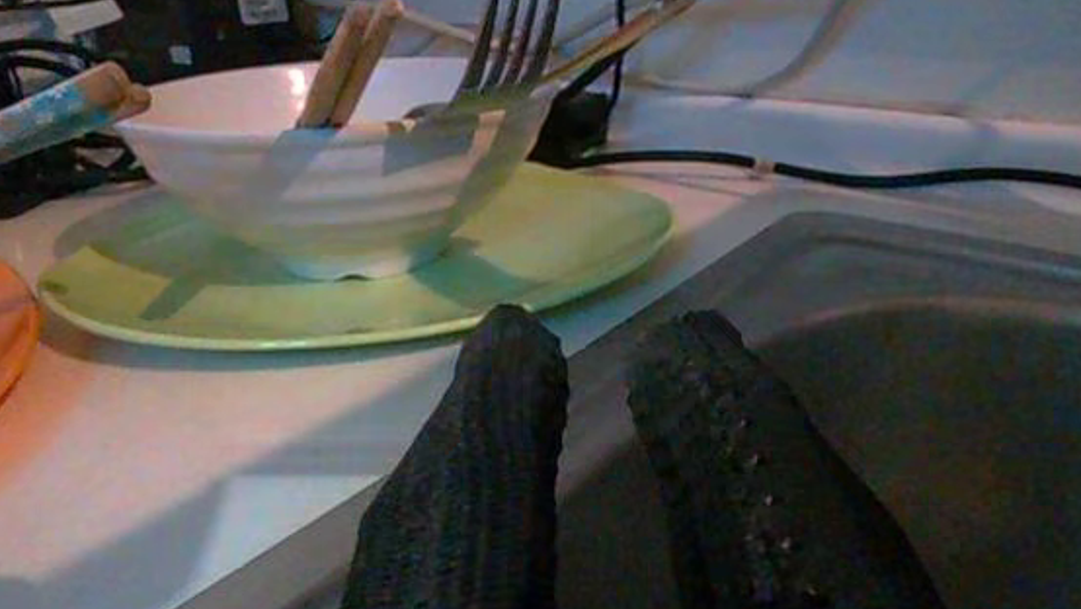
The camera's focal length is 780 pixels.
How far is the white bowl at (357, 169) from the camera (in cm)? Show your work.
Real size ≈ 11.9 cm
Endpoints: (155, 179), (520, 161)
Size in pixels = √((520 − 155)² + (179 − 161)²) = 365 px
Depth = focal length × real size ÷ size in pixels = 780 × 11.9 ÷ 365 = 25.4 cm
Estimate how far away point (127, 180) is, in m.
0.436
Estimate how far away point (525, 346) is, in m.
0.094
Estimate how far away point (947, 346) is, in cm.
27.6
